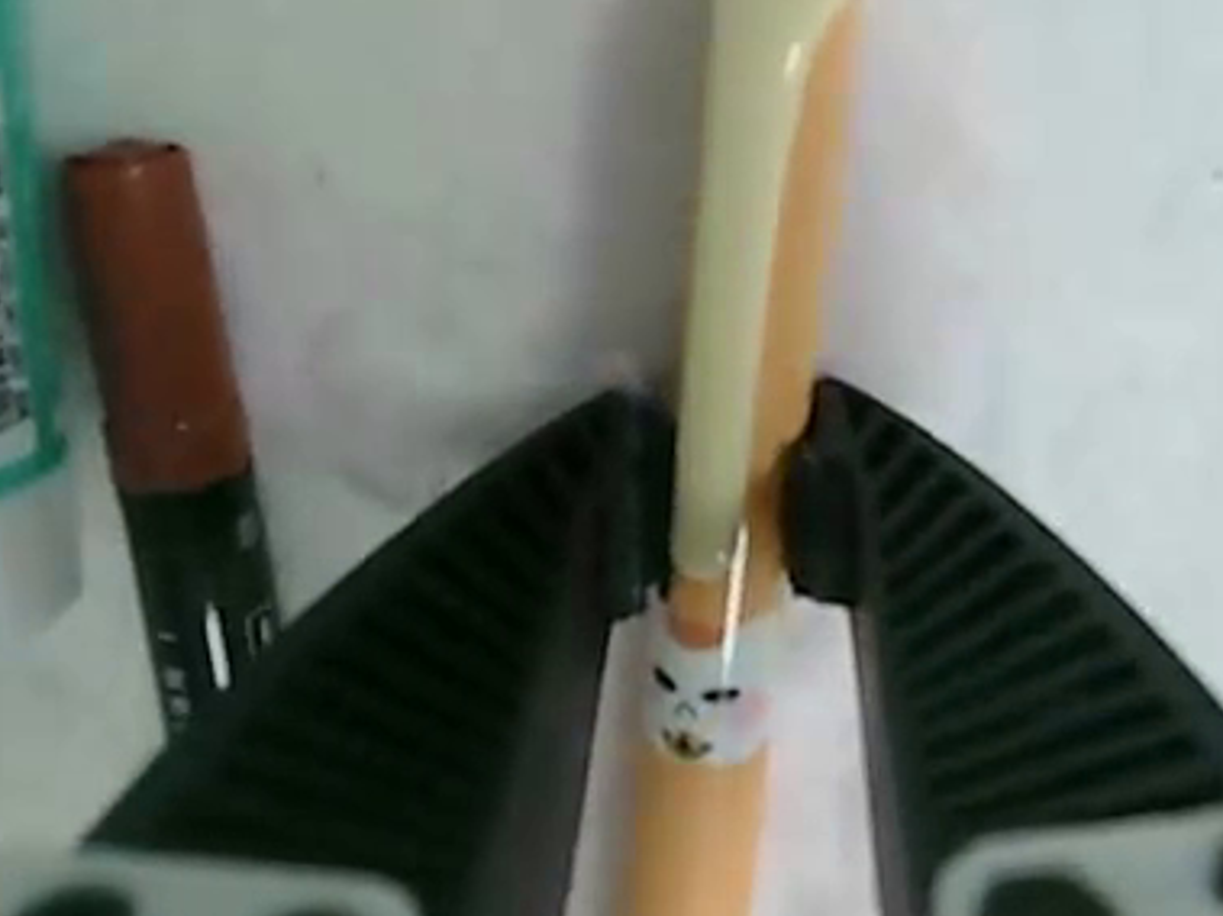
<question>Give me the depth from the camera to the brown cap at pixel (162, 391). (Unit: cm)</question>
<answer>11.9 centimeters.</answer>
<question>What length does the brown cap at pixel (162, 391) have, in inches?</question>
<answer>1.2 inches.</answer>
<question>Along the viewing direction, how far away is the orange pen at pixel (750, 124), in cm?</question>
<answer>12.0 centimeters.</answer>
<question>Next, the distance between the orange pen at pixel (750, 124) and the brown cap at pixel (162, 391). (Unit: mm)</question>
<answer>53 millimeters.</answer>
